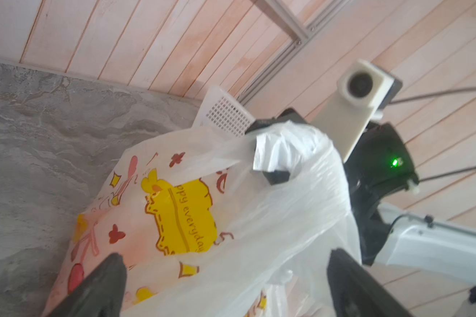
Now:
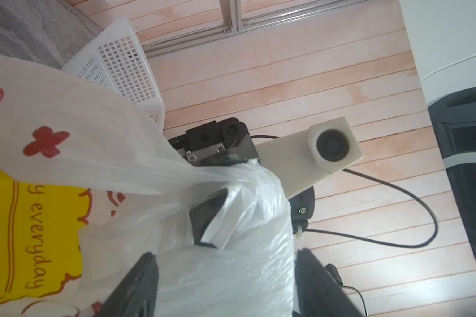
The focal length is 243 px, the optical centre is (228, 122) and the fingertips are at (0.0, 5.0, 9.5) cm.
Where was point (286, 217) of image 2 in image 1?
[327, 150]
